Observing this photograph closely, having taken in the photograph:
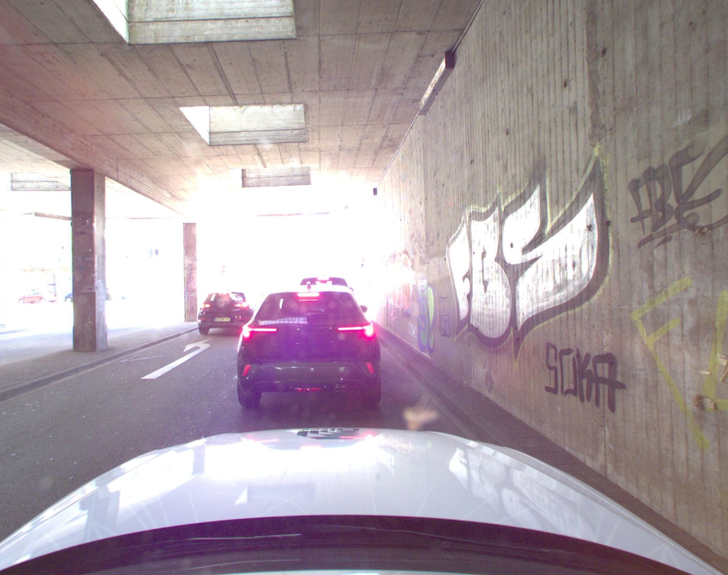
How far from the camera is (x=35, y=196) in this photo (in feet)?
40.2

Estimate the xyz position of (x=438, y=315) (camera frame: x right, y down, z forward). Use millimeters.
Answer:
(1259, 482, 6917)

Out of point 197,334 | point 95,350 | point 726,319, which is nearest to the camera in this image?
point 726,319

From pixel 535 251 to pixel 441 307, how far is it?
2.94 m

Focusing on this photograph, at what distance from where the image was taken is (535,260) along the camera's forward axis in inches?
152

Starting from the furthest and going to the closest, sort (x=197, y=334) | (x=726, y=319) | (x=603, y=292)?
(x=197, y=334) > (x=603, y=292) > (x=726, y=319)

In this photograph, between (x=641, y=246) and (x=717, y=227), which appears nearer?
(x=717, y=227)

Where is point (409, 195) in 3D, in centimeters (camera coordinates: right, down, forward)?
(97, -207, 884)

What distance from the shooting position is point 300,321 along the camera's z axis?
4.41 metres

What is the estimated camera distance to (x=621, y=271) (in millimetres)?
2821

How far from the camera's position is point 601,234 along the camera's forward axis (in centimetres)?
299

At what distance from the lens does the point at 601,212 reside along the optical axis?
9.77 feet

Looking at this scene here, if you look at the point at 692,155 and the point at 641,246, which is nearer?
the point at 692,155

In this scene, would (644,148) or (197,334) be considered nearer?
(644,148)

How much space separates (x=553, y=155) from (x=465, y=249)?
2156 millimetres

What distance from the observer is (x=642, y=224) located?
8.65 ft

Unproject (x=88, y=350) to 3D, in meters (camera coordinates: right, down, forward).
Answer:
(-6.11, 1.39, 7.86)

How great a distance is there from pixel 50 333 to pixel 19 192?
4957 mm

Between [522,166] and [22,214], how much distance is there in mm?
20011

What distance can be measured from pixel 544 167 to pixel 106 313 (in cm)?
912

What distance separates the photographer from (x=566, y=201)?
11.1 feet

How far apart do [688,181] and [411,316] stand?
669 centimetres

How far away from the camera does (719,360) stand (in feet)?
7.21
